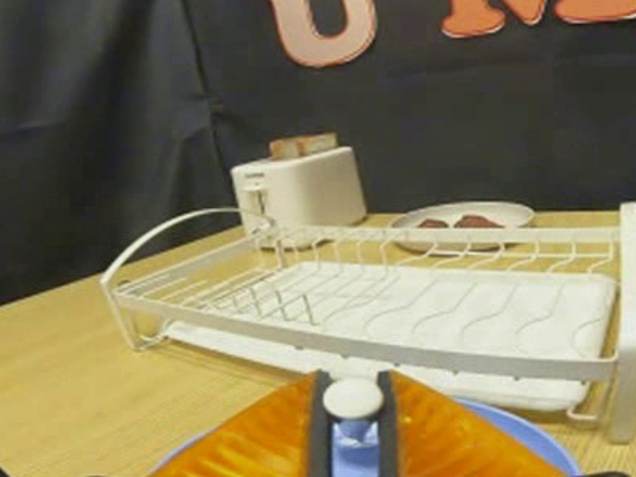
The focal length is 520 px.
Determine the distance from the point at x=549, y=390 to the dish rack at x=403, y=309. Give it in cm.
20.5 centimeters
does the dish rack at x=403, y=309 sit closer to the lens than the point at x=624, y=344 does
no
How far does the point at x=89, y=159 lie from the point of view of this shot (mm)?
1053 millimeters
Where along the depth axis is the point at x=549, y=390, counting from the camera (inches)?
11.0 inches
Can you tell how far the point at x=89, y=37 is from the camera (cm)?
99.0 centimeters
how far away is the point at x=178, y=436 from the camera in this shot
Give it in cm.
33.6 centimeters
